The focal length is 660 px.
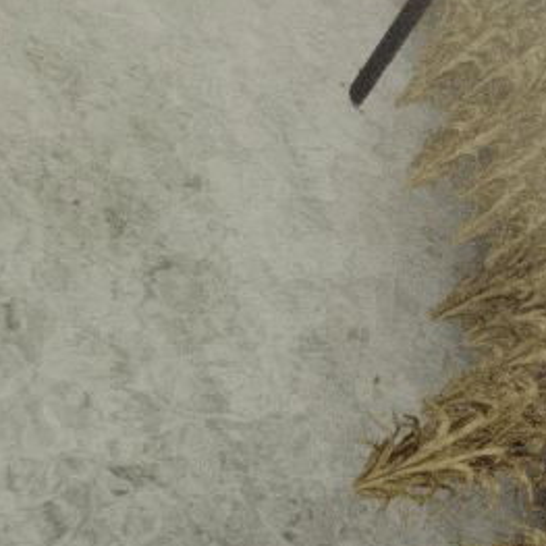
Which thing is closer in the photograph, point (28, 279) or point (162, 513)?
point (162, 513)

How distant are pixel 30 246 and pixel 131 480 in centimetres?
224

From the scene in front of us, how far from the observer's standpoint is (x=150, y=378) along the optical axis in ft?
18.6

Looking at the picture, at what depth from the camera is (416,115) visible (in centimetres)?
1162

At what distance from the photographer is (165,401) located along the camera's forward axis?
18.5ft

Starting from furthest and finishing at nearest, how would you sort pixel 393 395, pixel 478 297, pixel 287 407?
1. pixel 478 297
2. pixel 393 395
3. pixel 287 407

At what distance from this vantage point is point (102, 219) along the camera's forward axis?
6.34 meters

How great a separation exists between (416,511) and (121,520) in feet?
11.0

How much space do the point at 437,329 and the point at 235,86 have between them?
13.0 feet

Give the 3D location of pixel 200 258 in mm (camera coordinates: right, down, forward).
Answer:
(-775, -126, 6898)

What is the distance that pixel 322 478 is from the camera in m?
6.35

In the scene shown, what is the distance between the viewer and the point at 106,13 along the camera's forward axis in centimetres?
811

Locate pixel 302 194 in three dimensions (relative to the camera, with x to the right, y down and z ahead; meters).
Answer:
(0.27, -0.90, 8.61)

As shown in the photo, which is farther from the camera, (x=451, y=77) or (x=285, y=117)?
(x=451, y=77)

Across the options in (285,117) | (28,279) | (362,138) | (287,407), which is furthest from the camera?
(362,138)

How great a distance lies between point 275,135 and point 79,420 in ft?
16.5

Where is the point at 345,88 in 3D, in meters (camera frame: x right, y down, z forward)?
(0.92, -2.59, 10.68)

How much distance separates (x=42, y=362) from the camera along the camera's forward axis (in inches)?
200

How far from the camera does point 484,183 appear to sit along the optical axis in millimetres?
10592

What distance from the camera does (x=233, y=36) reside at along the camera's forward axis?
31.4 feet

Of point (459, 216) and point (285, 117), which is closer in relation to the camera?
point (285, 117)

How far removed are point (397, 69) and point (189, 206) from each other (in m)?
6.09

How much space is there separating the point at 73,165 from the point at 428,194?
5.73m
